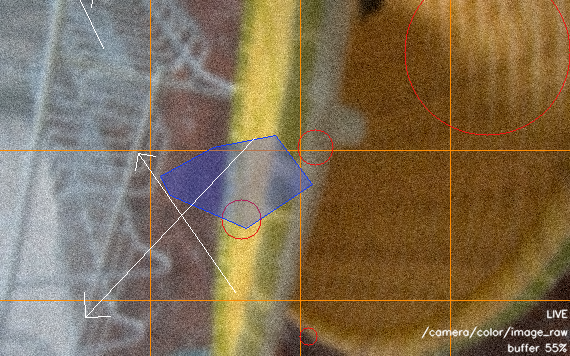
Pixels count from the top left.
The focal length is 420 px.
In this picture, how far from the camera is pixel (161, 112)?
42.3 centimeters
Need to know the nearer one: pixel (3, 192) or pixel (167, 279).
pixel (167, 279)
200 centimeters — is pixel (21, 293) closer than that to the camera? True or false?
true
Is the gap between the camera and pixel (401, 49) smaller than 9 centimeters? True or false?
false
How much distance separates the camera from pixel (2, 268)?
65.9 centimeters
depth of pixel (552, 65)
11.3 centimeters
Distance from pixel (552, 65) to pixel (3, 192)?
87.5 centimeters
